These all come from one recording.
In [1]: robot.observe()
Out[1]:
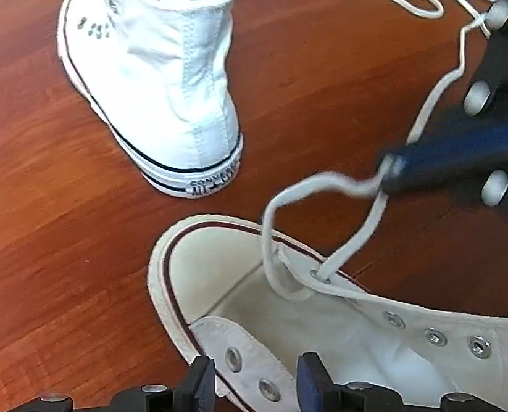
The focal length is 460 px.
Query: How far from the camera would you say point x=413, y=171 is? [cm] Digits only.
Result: 15.3
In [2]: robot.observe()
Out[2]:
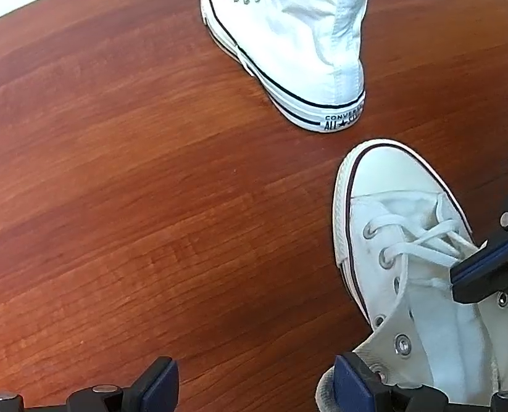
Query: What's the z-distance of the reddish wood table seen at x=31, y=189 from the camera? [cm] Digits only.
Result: 32.7
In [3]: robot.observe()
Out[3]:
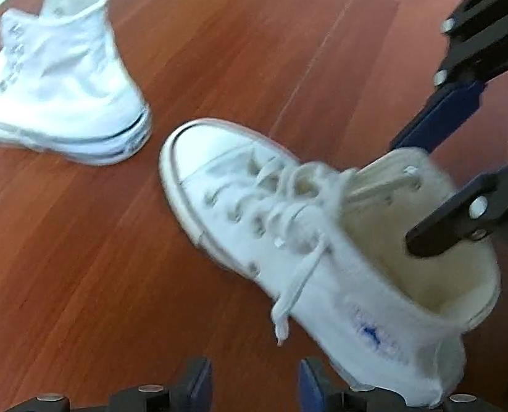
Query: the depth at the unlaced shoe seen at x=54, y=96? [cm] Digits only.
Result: 32.6
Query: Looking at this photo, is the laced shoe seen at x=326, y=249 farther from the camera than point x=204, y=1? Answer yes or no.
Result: no
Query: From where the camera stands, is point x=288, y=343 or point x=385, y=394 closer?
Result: point x=385, y=394
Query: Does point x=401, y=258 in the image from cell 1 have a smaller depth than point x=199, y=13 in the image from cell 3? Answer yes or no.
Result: yes
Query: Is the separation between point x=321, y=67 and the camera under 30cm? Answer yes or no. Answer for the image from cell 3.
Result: no
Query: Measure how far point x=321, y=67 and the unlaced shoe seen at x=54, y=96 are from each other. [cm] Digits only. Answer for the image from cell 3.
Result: 24.0
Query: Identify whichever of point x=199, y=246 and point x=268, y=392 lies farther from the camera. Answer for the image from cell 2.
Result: point x=199, y=246
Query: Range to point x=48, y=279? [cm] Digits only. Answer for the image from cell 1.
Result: 24.7
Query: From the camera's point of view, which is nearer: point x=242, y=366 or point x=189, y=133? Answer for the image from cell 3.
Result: point x=242, y=366
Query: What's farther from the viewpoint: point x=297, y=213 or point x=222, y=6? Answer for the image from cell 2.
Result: point x=222, y=6
